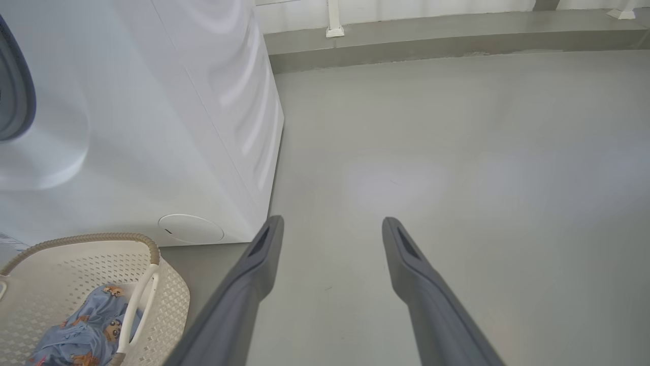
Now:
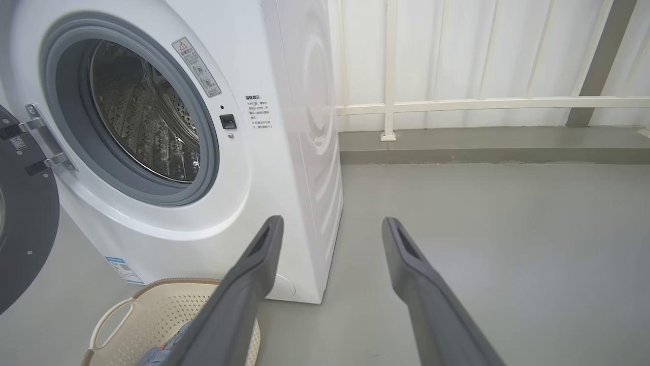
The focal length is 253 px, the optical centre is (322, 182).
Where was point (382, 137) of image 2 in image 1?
[327, 32]
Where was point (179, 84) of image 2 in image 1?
out of view
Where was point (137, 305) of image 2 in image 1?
[12, 281]
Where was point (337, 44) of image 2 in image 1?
out of view
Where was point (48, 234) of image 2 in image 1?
out of view
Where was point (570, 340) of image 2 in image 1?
[537, 243]
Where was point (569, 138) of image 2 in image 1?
[536, 24]
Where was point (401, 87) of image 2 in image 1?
out of view
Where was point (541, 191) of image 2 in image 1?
[505, 85]
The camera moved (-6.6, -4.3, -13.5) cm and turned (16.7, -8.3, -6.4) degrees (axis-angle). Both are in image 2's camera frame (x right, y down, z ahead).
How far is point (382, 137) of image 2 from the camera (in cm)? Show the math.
Same point in image 1: (327, 32)
Lens distortion: small
Without the rotation = (327, 32) rotated by (-16.7, 8.3, 6.4) degrees = (373, 121)
Shift in y = 121 - 137 = -16 px
Pixels from centre = 121 - 182 = -61 px
Depth = (focal length * move down - pixels from centre * move ahead) / shift = (253 * (-4.3) - (-61) * (-13.5)) / (-16) = (-1087.9 - 823.5) / (-16) = -1911.4 / (-16) = 119.5 cm
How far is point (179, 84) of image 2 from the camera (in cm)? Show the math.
Same point in image 1: out of view, so can't triangulate
Estimated depth: about 35.5 cm
